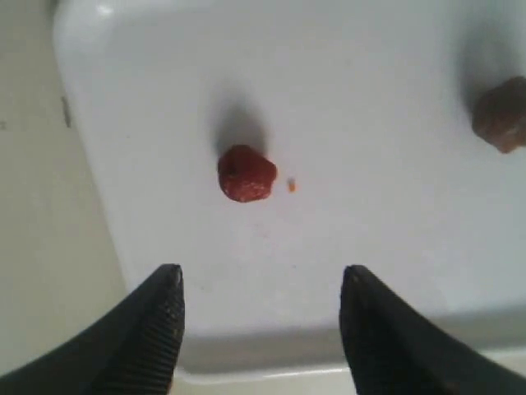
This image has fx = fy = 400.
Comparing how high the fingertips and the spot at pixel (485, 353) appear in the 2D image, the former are higher.
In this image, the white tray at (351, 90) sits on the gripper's right.
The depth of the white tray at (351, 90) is 176 mm.
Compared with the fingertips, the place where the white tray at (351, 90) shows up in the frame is higher.
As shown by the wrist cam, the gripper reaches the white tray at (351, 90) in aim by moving up.
